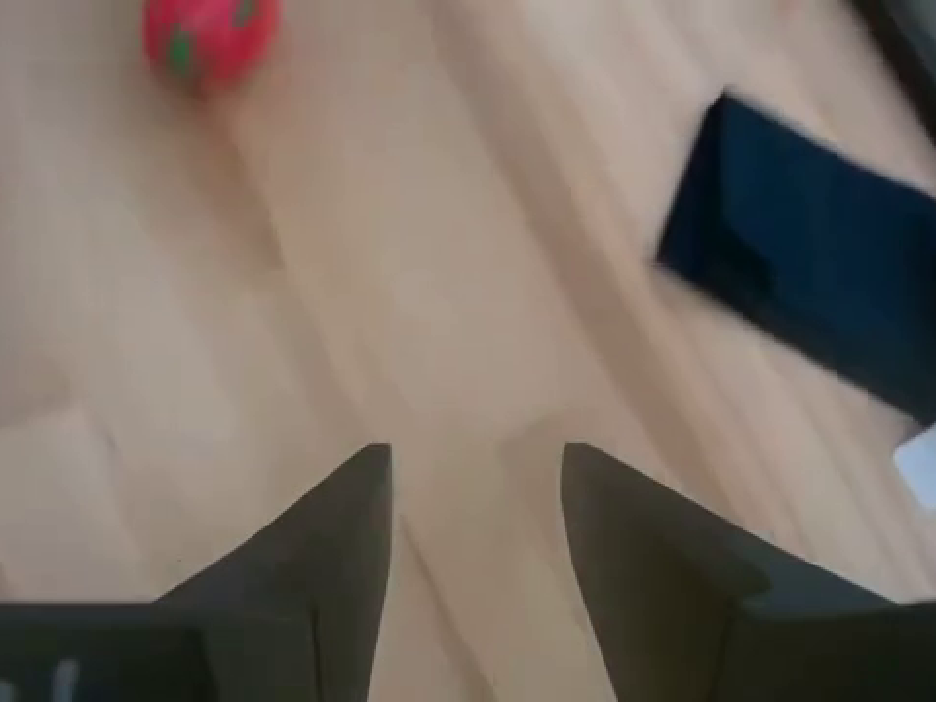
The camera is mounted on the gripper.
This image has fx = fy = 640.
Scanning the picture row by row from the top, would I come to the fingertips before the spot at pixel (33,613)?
Yes.
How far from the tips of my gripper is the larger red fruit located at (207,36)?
The larger red fruit located at (207,36) is located 21.5 cm from the end effector's fingertips.
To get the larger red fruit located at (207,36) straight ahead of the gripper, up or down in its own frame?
In the gripper's own frame, pointing straight at the larger red fruit located at (207,36) requires the gripper to move up.
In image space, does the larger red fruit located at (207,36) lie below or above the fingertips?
The larger red fruit located at (207,36) appears above the fingertips in the camera image.
